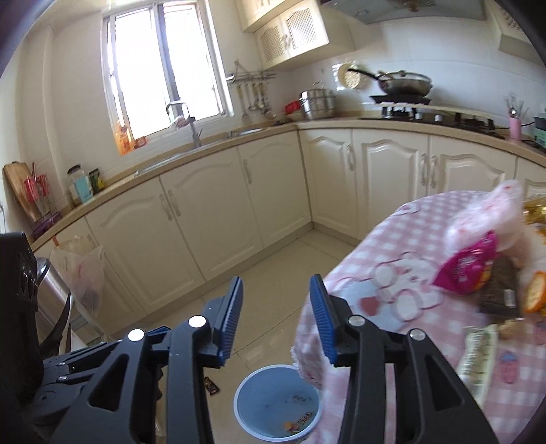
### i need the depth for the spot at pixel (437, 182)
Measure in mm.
About 676 millimetres.

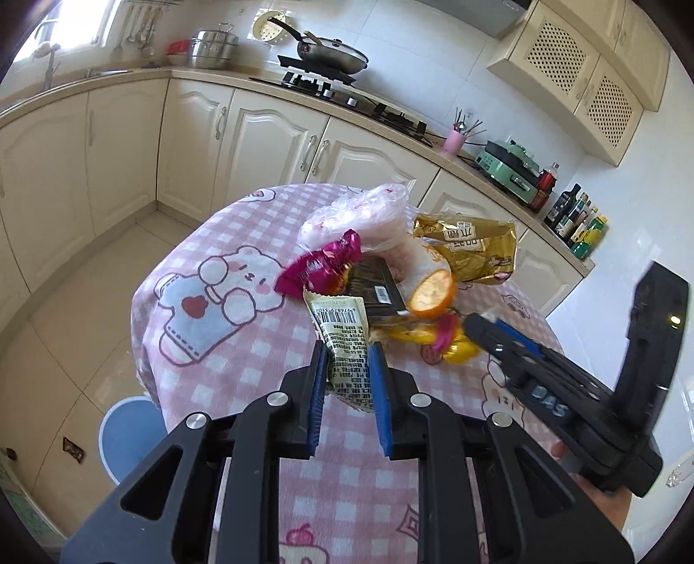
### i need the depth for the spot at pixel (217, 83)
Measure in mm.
About 738 millimetres.

